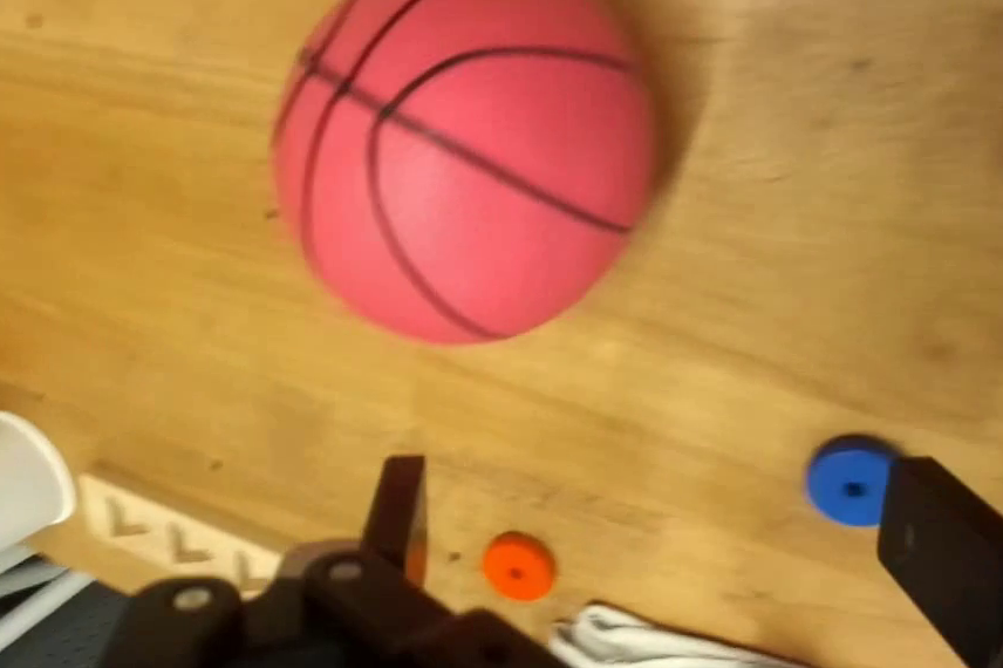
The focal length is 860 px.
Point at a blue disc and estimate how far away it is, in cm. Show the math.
Position in the image: (851, 481)
Edges: (835, 522), (859, 435)
Apparent span = sqrt((859 - 835)**2 + (522 - 435)**2) = 90 px
Physical span ~ 3.7 cm
Depth = focal length * physical span / apparent span = 860 * 3.7 / 90 = 35.4 cm
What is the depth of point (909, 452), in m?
0.330
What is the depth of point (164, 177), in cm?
41.4
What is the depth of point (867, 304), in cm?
31.0
